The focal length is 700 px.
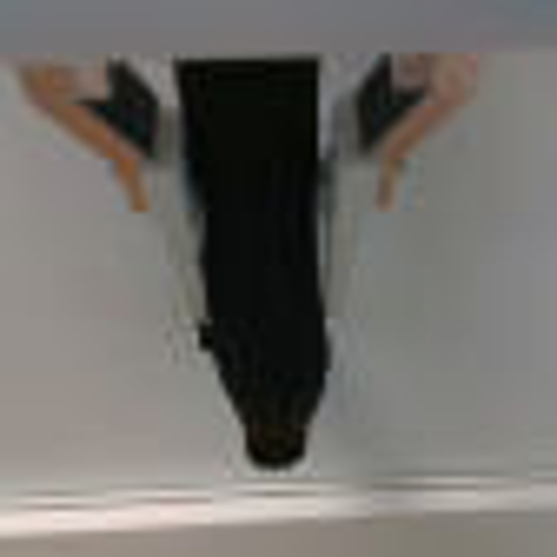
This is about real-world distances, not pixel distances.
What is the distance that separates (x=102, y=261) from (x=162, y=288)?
0.131 feet

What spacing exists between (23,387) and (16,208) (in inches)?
5.48

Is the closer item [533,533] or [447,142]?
[447,142]

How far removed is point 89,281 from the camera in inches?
17.02

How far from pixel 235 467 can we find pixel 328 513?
7.9 centimetres

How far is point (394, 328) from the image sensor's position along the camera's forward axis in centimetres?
45.0

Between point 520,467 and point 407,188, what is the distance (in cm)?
24.3

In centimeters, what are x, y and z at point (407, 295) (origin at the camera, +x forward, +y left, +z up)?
(43.7, -7.7, -1.0)

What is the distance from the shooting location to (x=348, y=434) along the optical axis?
0.498m

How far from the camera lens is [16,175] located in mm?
391

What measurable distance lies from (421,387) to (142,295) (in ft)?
0.653

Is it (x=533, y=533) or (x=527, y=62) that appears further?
(x=533, y=533)

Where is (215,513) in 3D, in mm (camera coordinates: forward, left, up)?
(529, 53, -177)

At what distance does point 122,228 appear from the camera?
0.413m

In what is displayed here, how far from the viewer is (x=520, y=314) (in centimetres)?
44.9

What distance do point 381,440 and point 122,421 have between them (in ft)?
0.607

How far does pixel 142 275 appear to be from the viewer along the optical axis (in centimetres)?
43.2

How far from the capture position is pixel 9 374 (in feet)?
1.544

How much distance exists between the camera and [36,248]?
41.8 cm

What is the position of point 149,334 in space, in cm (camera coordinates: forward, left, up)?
(45.8, 8.9, -3.6)
